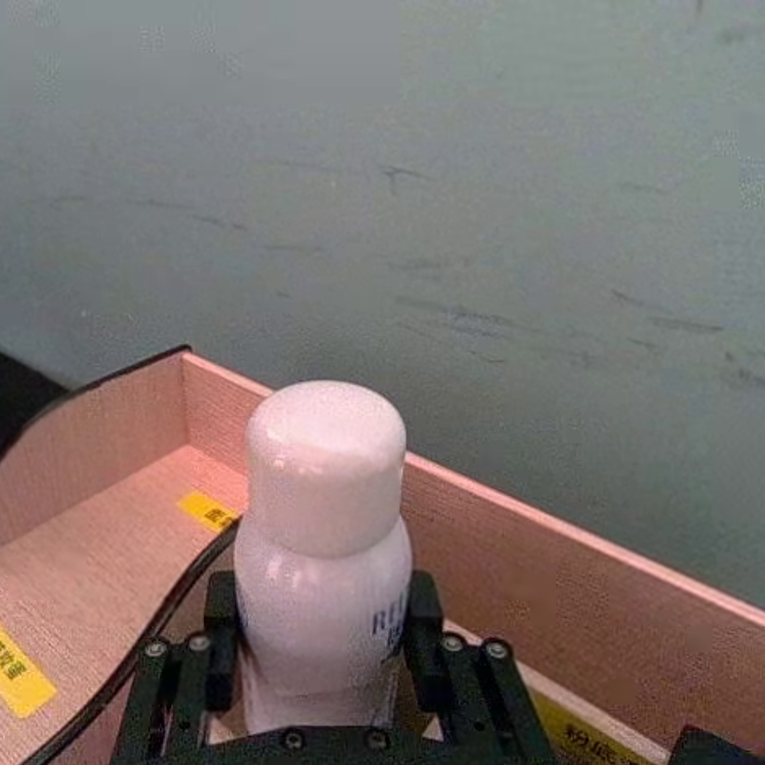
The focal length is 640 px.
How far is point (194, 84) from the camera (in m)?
0.345
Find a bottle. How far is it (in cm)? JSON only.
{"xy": [322, 547], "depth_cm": 12.9}
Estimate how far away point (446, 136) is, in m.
0.271
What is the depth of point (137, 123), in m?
0.385
